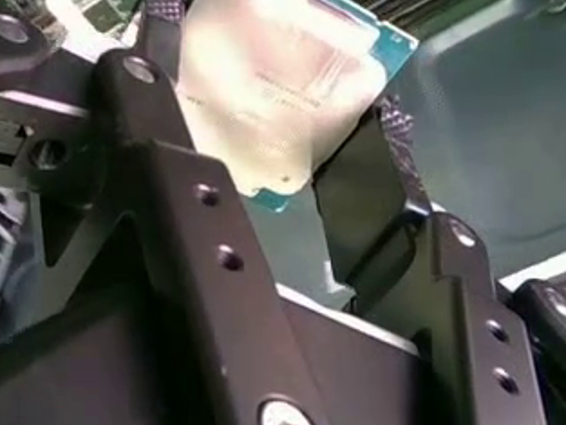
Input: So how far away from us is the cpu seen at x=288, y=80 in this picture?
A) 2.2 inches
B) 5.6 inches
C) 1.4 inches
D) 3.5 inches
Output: B
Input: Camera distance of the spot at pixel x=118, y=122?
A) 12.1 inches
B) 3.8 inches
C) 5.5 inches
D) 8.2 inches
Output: B
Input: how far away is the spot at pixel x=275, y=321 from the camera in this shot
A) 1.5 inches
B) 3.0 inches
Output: B
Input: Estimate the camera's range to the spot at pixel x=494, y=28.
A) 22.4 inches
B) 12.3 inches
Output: B
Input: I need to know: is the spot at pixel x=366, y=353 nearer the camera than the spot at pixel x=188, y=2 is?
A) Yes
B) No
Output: A
